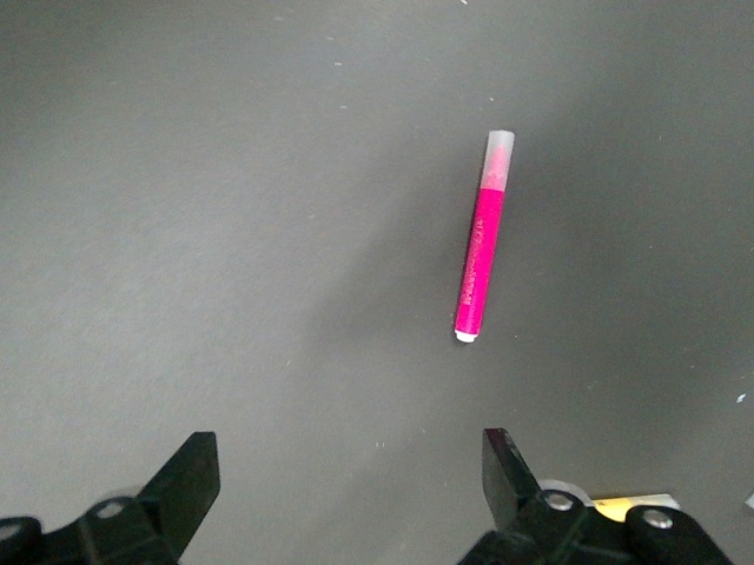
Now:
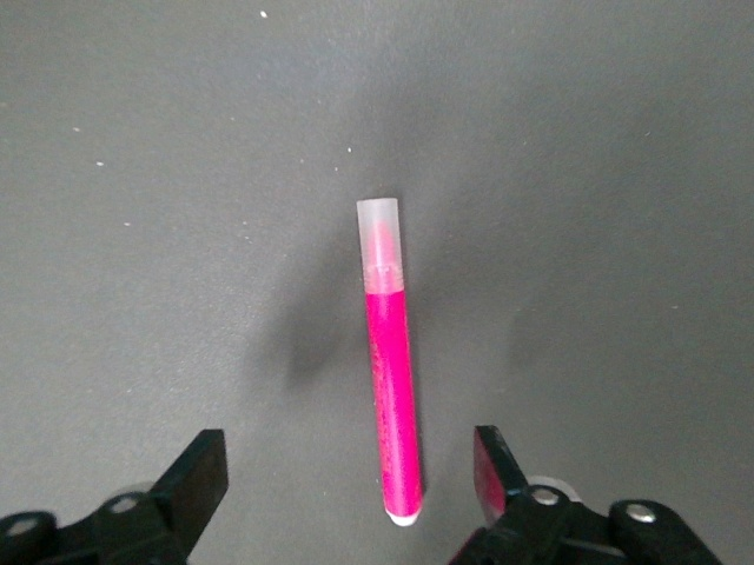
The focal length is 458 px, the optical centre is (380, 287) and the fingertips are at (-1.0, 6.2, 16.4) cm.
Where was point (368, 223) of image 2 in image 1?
[495, 144]
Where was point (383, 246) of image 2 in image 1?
[502, 161]
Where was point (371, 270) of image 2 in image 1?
[491, 173]
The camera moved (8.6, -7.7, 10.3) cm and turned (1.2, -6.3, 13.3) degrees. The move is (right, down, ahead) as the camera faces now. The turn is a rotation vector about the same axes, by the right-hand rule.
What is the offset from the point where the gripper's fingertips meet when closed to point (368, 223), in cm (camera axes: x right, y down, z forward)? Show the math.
In image 1: (495, 144)
Lens distortion: small
Corrected for the turn = (495, 144) rotated by (-1.2, 6.3, -13.3) degrees = (512, 121)
Shift in x = 512 - 368 = 144 px
Pixels from centre = 512 - 380 = 132 px
Depth = (focal length × move right - pixels from centre × move ahead) / shift = (458 × 8.6 - 132 × 10.3) / 144 = (3938.8 - 1359.6) / 144 = 2579.2 / 144 = 17.9 cm
Right of the camera = (x - centre x) × depth / focal length = (368 - 380) × 17.9 / 458 = -0.5 cm
Down from the camera = (y - centre y) × depth / focal length = (223 - 287) × 17.9 / 458 = -2.5 cm
Offset = (right, down, depth) - fingertips = (-0.5, -2.5, 17.9) - (-1.0, 6.2, 16.4) = (0.5, -8.7, 1.5) cm
If I closed now, would that point be between the fingertips? no
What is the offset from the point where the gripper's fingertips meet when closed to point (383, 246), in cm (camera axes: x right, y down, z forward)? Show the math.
In image 1: (502, 161)
Lens distortion: small
Corrected for the turn = (502, 161) rotated by (-1.2, 6.3, -13.3) degrees = (524, 136)
Shift in x = 524 - 383 = 141 px
Pixels from centre = 524 - 380 = 144 px
Depth = (focal length × move right - pixels from centre × move ahead) / shift = (458 × 8.6 - 144 × 10.3) / 141 = (3938.8 - 1483.2) / 141 = 2455.6 / 141 = 17.4 cm
Right of the camera = (x - centre x) × depth / focal length = (383 - 380) × 17.4 / 458 = 0.1 cm
Down from the camera = (y - centre y) × depth / focal length = (246 - 287) × 17.4 / 458 = -1.6 cm
Offset = (right, down, depth) - fingertips = (0.1, -1.6, 17.4) - (-1.0, 6.2, 16.4) = (1.1, -7.8, 1.0) cm
If I closed now, would that point be between the fingertips? no
